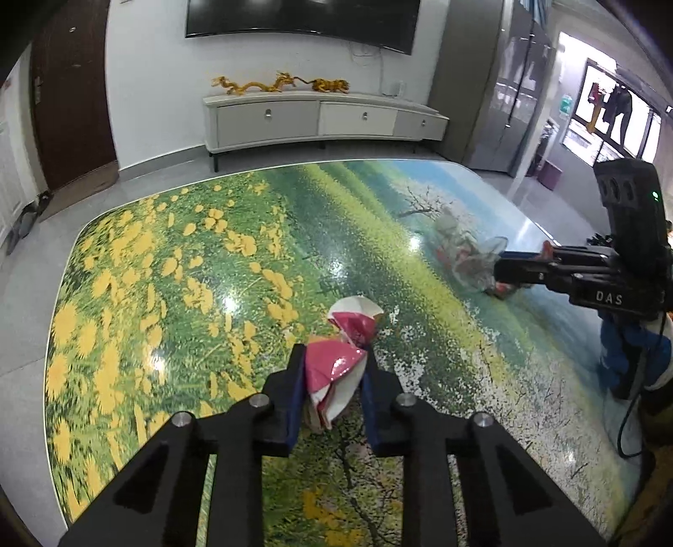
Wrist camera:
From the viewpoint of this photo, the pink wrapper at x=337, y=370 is 4 in away.
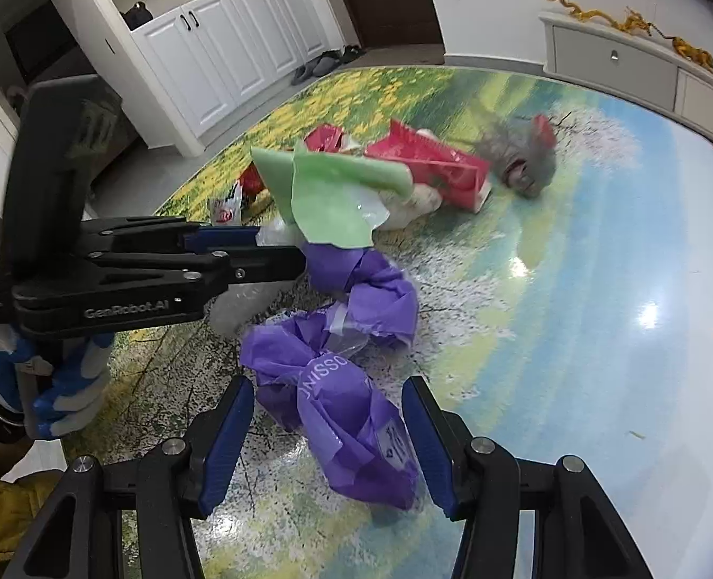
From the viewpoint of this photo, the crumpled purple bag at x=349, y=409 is 4 in away.
